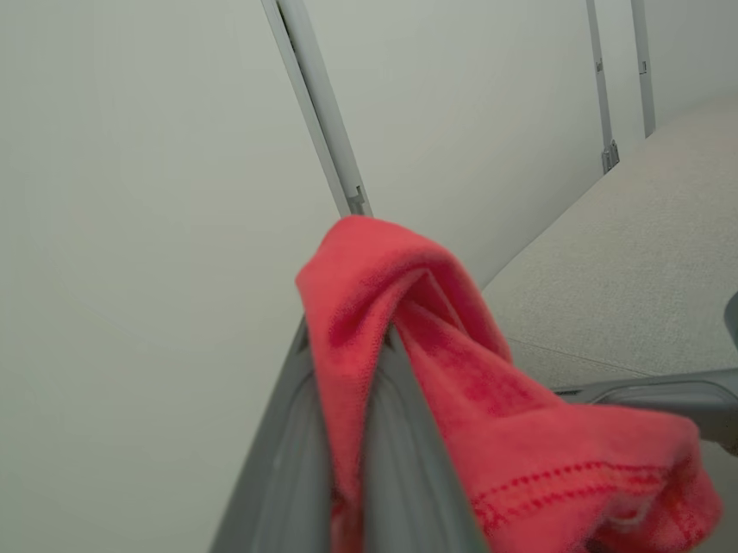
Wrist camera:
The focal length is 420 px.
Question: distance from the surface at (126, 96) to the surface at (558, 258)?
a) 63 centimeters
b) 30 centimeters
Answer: a)

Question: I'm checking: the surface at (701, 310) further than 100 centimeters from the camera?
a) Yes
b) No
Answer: b)

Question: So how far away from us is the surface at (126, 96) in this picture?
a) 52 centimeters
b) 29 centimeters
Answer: a)

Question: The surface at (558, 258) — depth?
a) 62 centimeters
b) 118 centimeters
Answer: a)

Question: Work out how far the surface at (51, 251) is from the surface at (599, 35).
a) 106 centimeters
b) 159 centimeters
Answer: b)

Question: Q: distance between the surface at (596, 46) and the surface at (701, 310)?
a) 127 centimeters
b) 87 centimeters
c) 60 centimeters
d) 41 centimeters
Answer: a)

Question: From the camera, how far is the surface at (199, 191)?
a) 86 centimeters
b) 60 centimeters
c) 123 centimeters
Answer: b)

